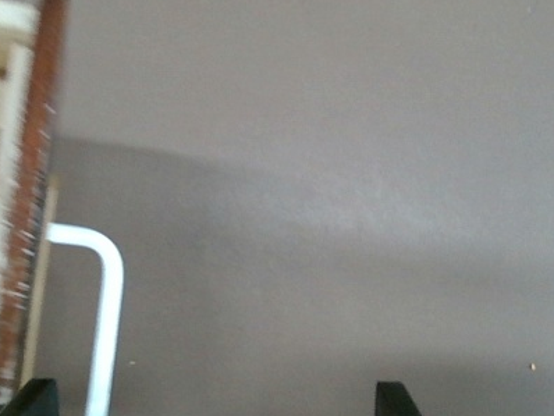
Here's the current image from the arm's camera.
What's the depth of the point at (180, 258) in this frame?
36.5 cm
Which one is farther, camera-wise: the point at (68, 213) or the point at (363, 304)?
the point at (363, 304)
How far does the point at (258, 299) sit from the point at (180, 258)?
6.2 cm
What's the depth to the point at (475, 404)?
41.9 cm
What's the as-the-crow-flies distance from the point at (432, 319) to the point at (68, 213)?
27.5 cm
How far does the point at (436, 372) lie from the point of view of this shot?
41.2 cm
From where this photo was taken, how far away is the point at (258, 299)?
37.8 cm
